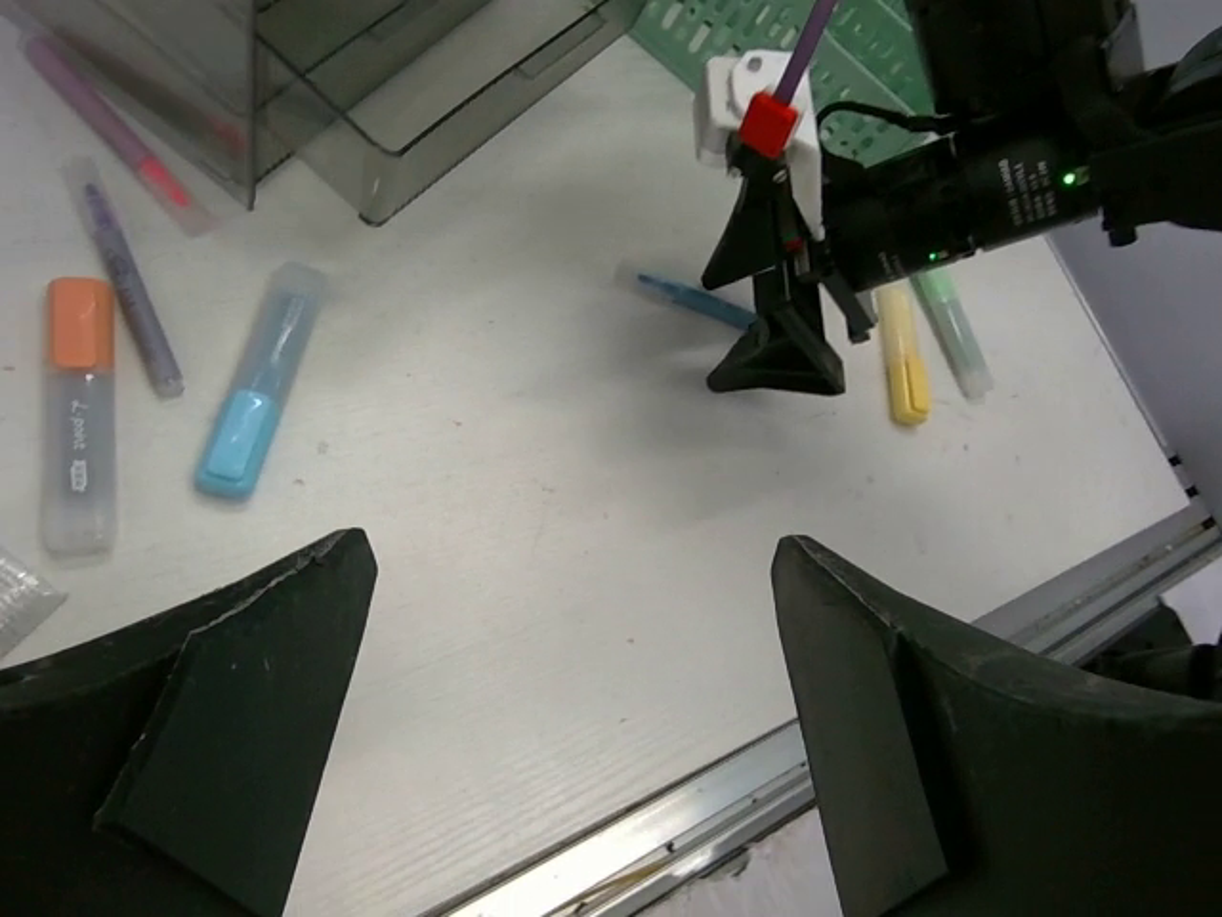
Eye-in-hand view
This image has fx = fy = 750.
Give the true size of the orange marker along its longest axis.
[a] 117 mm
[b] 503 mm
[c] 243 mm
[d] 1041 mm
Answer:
[a]
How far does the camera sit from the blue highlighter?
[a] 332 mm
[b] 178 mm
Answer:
[a]
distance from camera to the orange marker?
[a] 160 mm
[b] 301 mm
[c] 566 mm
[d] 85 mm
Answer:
[b]
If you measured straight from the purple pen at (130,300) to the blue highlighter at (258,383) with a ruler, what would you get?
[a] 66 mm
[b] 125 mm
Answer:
[a]
